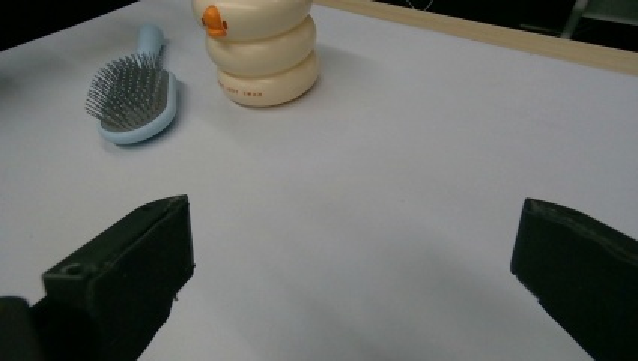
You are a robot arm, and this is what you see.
What is the depth value of the spot at (602, 63) in centimeters? A rough figure will do. Digits only.
34
Estimate the camera's range to the spot at (236, 50). Measure in centimeters. A rough figure will do. Digits only.
27
In three-dimensional space, how far apart are the spot at (32, 152) and the spot at (388, 322) in centimeters? A rough figure will do. Digits only.
35
whats closer to the camera the spot at (218, 280) or the spot at (32, 152)
spot at (218, 280)
